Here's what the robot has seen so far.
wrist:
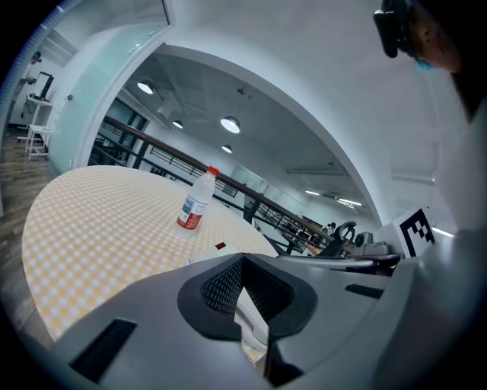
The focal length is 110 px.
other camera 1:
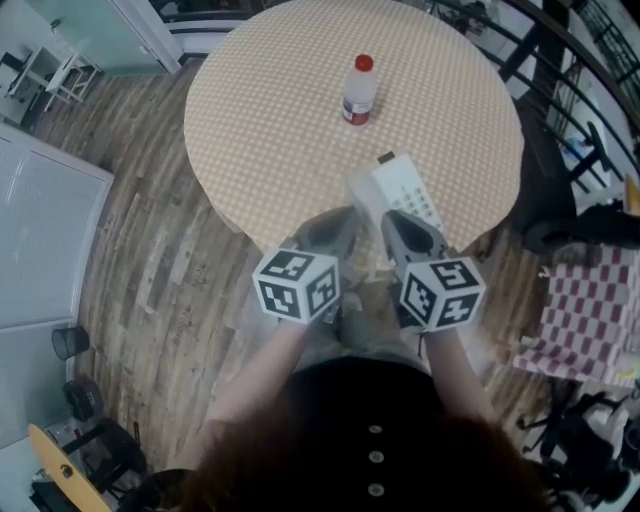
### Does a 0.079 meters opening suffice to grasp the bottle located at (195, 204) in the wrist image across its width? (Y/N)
Y

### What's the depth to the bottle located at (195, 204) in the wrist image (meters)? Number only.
0.292

